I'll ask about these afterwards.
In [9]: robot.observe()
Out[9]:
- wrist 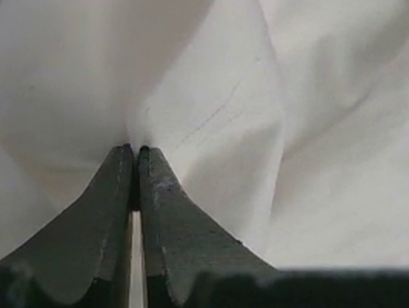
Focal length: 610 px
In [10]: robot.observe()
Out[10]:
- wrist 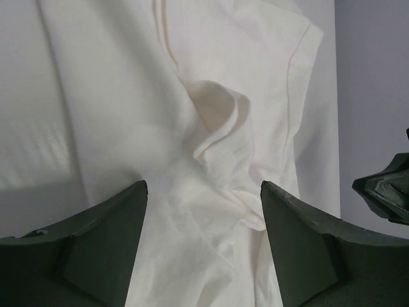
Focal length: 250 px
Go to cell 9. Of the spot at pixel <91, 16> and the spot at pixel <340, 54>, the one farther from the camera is the spot at pixel <340, 54>.
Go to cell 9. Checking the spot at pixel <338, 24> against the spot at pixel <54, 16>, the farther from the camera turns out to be the spot at pixel <338, 24>.
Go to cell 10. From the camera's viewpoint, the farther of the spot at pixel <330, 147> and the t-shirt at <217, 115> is the spot at pixel <330, 147>.
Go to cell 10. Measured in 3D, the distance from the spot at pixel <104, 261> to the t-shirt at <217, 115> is 0.111 metres.
